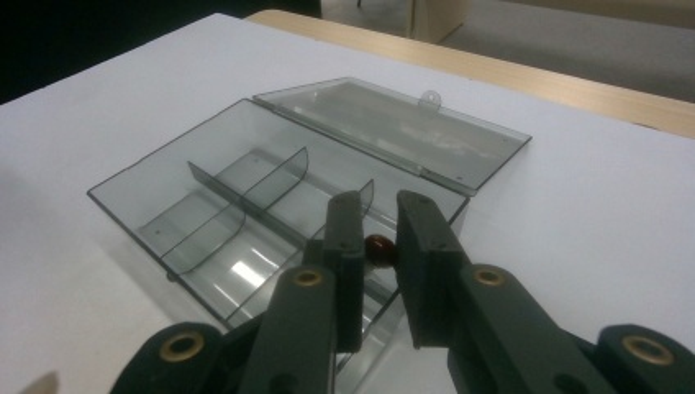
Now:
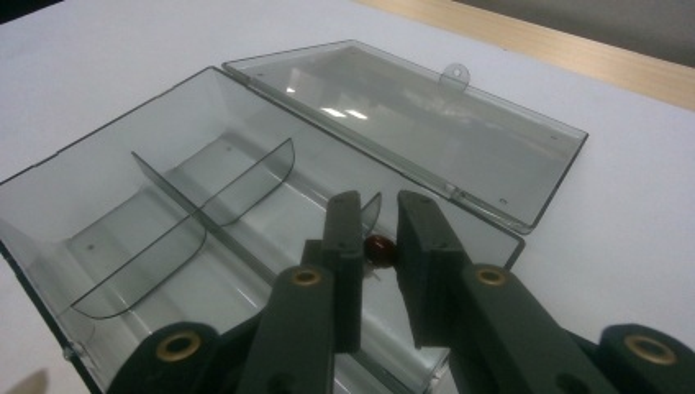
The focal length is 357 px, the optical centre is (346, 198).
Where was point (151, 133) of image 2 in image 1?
[201, 148]
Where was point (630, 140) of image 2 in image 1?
[565, 140]
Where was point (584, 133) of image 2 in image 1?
[528, 136]
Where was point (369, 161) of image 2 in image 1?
[364, 156]
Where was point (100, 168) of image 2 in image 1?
[166, 172]
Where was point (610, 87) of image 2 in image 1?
[551, 103]
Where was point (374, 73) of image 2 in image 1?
[366, 100]
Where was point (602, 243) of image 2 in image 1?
[541, 212]
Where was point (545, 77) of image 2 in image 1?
[500, 98]
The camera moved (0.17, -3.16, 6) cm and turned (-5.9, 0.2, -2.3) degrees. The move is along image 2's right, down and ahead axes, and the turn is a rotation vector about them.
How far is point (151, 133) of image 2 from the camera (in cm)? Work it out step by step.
Match in image 1: (201, 148)
Lens distortion: small
Without the rotation = (201, 148) rotated by (5.9, -0.2, 2.3) degrees = (199, 104)
Shift in x = 199 - 151 = 48 px
Pixels from centre = 199 - 346 = -147 px
Depth = (focal length × move right - pixels from centre × move ahead) / shift = (357 × 0.17 - (-147) × 6) / 48 = (60.69 - (-882)) / 48 = 942.69 / 48 = 19.6 cm
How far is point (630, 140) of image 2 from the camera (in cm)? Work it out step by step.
Match in image 1: (565, 140)
Lens distortion: small
Without the rotation = (565, 140) rotated by (5.9, -0.2, 2.3) degrees = (571, 111)
Shift in x = 571 - 630 = -59 px
Pixels from centre = 571 - 346 = 225 px
Depth = (focal length × move right - pixels from centre × move ahead) / shift = (357 × 0.17 - 225 × 6) / (-59) = (60.69 - 1350) / (-59) = -1289.31 / (-59) = 21.9 cm
